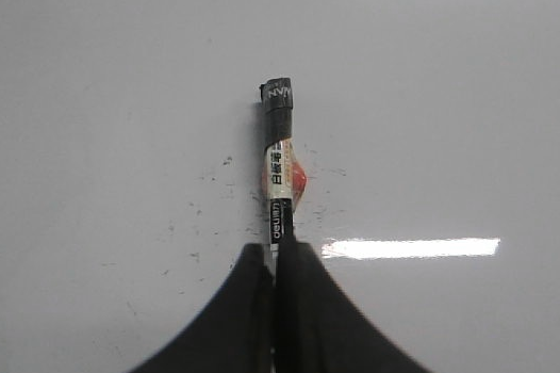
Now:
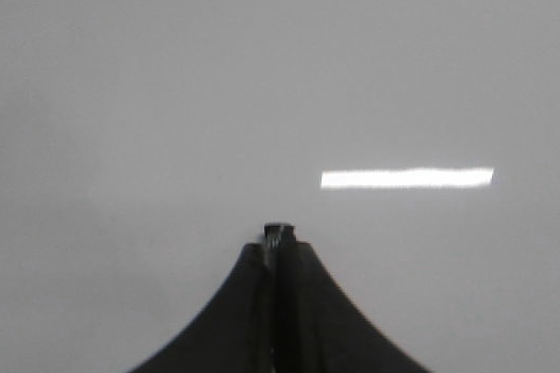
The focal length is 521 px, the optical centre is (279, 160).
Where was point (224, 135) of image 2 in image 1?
[213, 0]
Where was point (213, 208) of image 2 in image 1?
[199, 76]
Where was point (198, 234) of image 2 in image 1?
[182, 105]
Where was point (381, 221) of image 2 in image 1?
[391, 89]
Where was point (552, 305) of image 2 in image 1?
out of view
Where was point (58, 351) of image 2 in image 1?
[9, 237]
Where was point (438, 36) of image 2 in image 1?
out of view
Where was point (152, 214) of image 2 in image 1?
[130, 83]
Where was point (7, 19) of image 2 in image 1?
out of view
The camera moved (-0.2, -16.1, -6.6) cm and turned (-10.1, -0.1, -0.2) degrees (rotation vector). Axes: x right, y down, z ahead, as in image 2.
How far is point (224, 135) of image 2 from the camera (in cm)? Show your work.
Match in image 1: (213, 0)
Lens distortion: small
Without the rotation = (213, 0) rotated by (10.1, 0.1, 0.2) degrees = (210, -108)
Parallax in y = -108 − 135 = -243 px
Pixels from centre = -108 − 160 = -268 px
Depth = (focal length × move down − pixels from centre × move ahead) ÷ parallax = (521 × (-16.1) − (-268) × (-6.6)) ÷ (-243) = (-8388.1 − 1768.8) ÷ (-243) = -10156.9 ÷ (-243) = 41.8 cm
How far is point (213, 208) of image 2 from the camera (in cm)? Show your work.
Match in image 1: (199, 76)
Lens distortion: small
Without the rotation = (199, 76) rotated by (10.1, 0.1, 0.2) degrees = (197, -22)
Parallax in y = -22 − 208 = -230 px
Pixels from centre = -22 − 160 = -182 px
Depth = (focal length × move down − pixels from centre × move ahead) ÷ parallax = (521 × (-16.1) − (-182) × (-6.6)) ÷ (-230) = (-8388.1 − 1201.2) ÷ (-230) = -9589.3 ÷ (-230) = 41.7 cm
